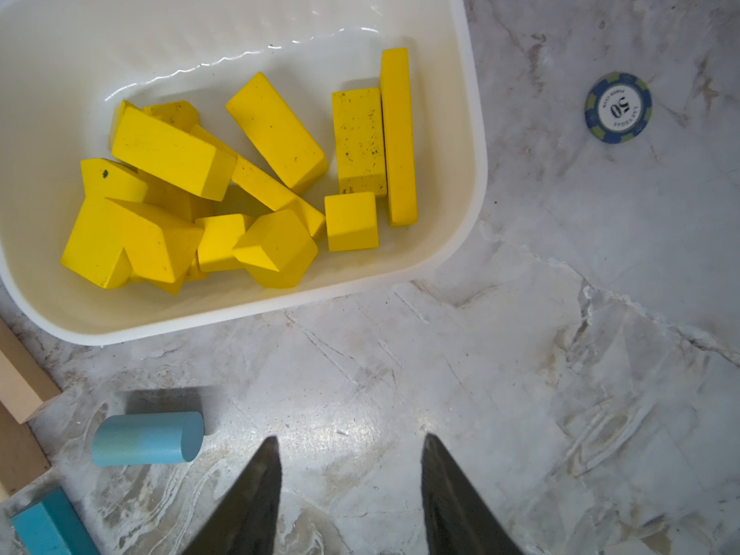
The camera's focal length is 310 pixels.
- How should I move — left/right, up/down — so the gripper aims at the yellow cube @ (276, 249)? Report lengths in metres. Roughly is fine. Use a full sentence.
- To center the yellow cube @ (276, 249) on the tool axis, the gripper moves 0.04 meters to the left and 0.03 meters up.
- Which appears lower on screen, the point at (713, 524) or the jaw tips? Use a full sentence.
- In the image, the point at (713, 524) appears lower than the jaw tips.
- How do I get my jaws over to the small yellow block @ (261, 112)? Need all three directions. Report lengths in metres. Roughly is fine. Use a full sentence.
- Your fingertips get to the small yellow block @ (261, 112) if you move the hand 0.05 meters to the left, 0.09 meters up and 0.13 meters forward.
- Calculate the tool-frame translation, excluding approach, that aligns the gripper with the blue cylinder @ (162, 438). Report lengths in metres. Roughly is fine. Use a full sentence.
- Move the gripper 0.12 meters to the left and 0.09 meters down.
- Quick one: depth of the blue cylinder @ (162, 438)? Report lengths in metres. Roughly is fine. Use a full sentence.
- Looking through the camera, the blue cylinder @ (162, 438) is about 0.20 meters away.
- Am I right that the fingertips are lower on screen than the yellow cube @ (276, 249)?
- Yes.
